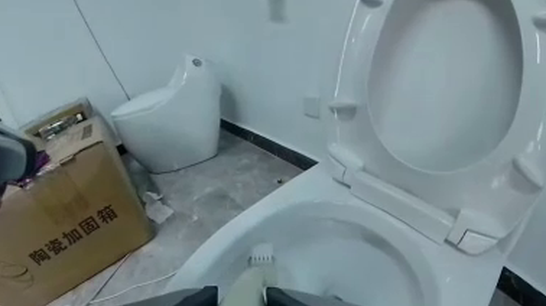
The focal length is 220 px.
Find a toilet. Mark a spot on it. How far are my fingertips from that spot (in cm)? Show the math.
Where the fingertips would meet: pixel (232, 285), depth ≈ 10.7 cm
Toilet: pixel (171, 126), depth ≈ 112.9 cm
Ahead = object depth - fingertip depth = 112.9 - 10.7 = 102.2 cm
Right of the fingertips ≈ -40.0 cm
Down from the fingertips ≈ -35.9 cm
Total distance = √(ahead² + right² + down²) = √(102.2² + (-40.0)² + (-35.9)²) = 115.5 cm
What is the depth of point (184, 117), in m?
1.129
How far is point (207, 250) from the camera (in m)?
0.315
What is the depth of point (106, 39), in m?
1.243
